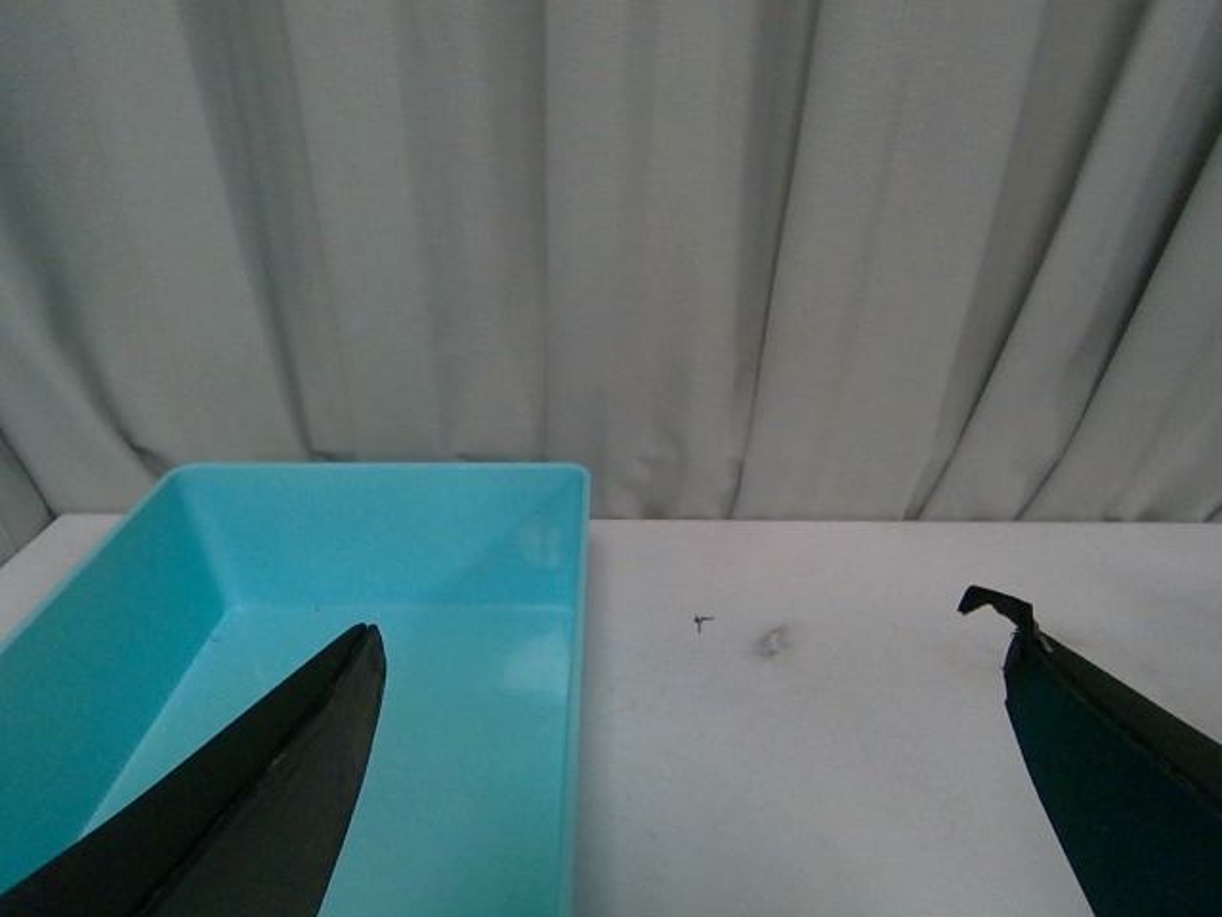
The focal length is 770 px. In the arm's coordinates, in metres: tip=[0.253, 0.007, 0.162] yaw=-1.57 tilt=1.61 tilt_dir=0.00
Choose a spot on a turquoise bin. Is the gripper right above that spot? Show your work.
Turquoise bin: at (243, 564)
Going straight down, the gripper lands: below the image
Gap right in the image ≈ -0.230 m
Gap up in the image ≈ 0.312 m
Image right, in the arm's axes = (cos(yaw), sin(yaw)) = (cos(-1.57), sin(-1.57)) = (0.001, -1.000)
Image up, in the arm's axes = (-sin(yaw), cos(yaw)) = (1.000, 0.001)
Move = gap right * image right + gap up * image up = -0.230 * (0.001, -1.000) + 0.312 * (1.000, 0.001) = (0.312, 0.230) m
Goal = tip + move = (0.253, 0.007) + (0.312, 0.230) = (0.565, 0.237) m
Length of the move = sqrt(0.312^2 + 0.230^2) = 0.388 m
Lined up (within 0.02 m)? 0.388 >= 0.02, so no
